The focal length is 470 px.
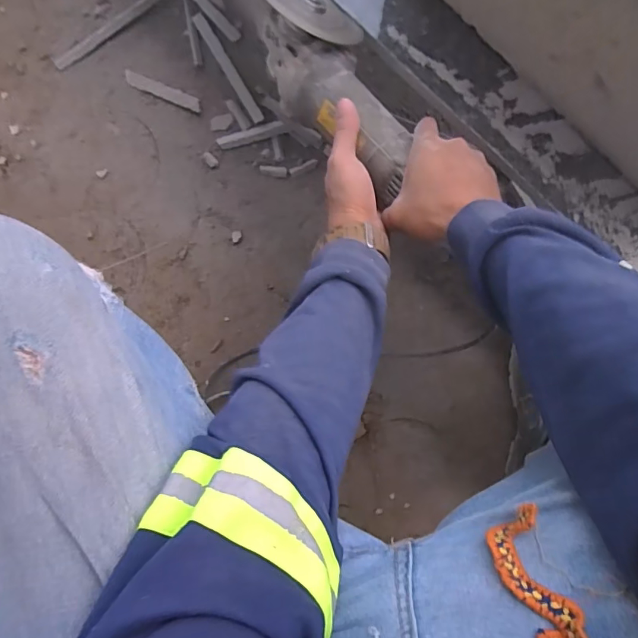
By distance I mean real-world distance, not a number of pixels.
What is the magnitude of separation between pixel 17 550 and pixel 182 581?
0.247 ft

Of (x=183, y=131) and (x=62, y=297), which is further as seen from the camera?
(x=183, y=131)

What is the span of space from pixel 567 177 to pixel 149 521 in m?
0.451

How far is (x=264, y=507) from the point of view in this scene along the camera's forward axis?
0.766 feet

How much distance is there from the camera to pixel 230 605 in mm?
195

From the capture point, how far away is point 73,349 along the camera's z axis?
0.229 meters

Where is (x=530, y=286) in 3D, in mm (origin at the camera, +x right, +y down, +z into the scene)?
(136, -21, 295)

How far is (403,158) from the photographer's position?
42.5 centimetres

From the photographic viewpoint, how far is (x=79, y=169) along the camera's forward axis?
74.5 centimetres

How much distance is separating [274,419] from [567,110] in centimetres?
39.4

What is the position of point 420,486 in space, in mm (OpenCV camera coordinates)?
(149, 246, 654)

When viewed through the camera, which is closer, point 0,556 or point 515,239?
point 0,556

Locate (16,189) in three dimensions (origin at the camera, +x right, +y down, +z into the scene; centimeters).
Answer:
(-43.8, -18.4, 74.2)

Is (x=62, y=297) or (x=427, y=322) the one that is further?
(x=427, y=322)

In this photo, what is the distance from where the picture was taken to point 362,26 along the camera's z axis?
0.470 meters

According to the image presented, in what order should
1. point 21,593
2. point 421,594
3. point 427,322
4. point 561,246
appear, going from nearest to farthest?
point 21,593
point 421,594
point 561,246
point 427,322

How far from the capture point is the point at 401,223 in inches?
15.97

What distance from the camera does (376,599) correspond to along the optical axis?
268mm

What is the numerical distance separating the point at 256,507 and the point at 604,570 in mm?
198

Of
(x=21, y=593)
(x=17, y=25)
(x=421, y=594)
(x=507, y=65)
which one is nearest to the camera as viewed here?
(x=21, y=593)

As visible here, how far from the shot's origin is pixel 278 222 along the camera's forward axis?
722 mm

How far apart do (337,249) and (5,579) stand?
296 mm

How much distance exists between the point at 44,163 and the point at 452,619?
79.5 centimetres
